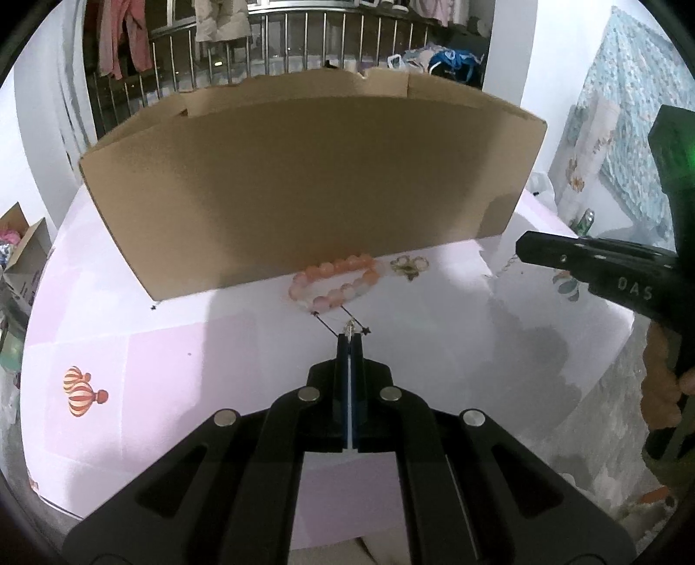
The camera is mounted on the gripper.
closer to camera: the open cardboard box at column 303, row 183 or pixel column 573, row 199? The open cardboard box at column 303, row 183.
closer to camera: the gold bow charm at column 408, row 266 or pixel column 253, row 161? Pixel column 253, row 161.
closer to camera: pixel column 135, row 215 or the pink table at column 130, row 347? Pixel column 135, row 215.
